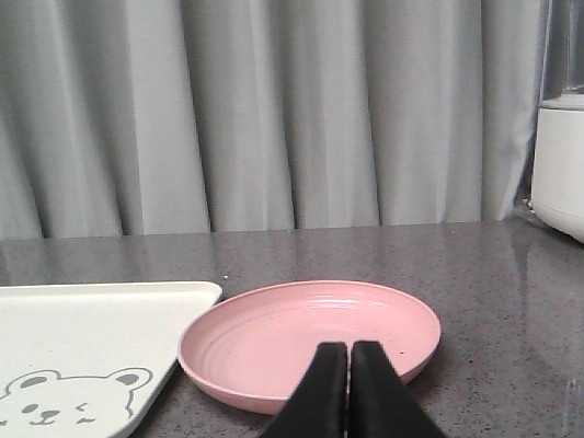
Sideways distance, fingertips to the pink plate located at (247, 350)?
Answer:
Left 78 mm.
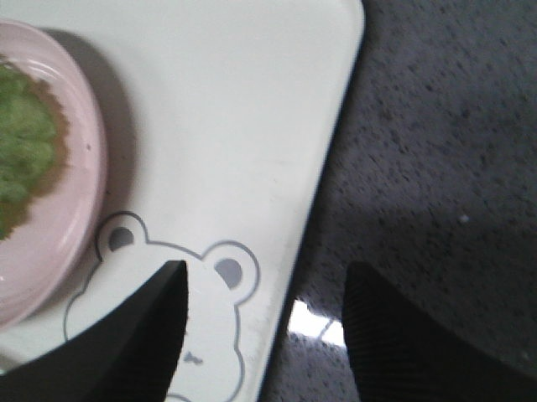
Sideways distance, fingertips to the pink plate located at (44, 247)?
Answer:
Left 134 mm.
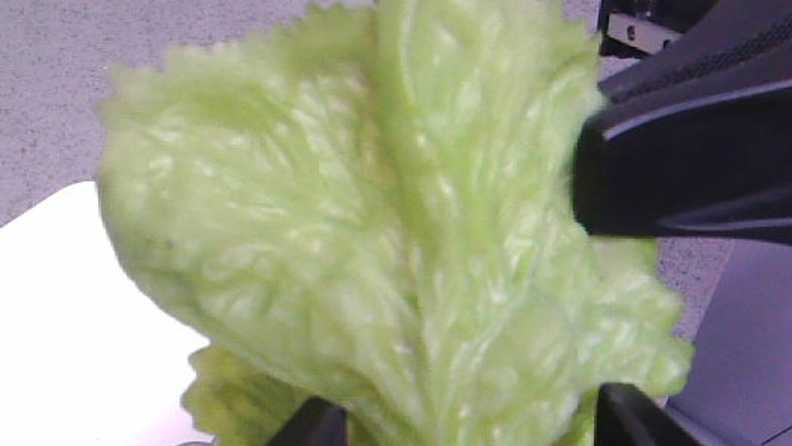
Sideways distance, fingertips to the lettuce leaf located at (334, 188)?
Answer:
Left 22 mm.
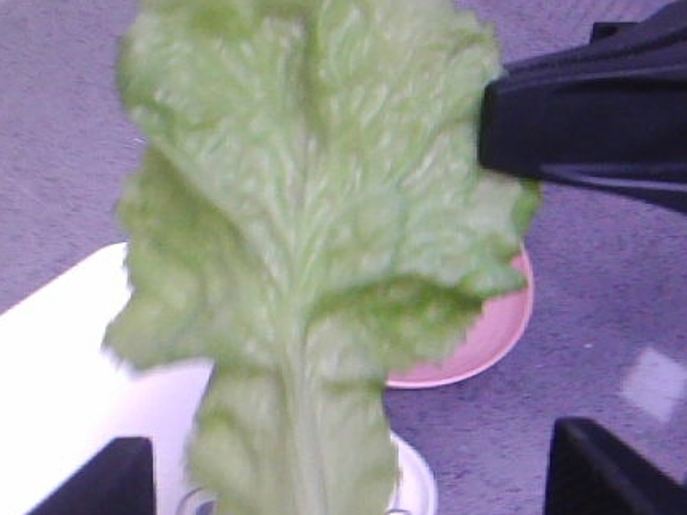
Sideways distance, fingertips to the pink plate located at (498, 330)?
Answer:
Right 109 mm.
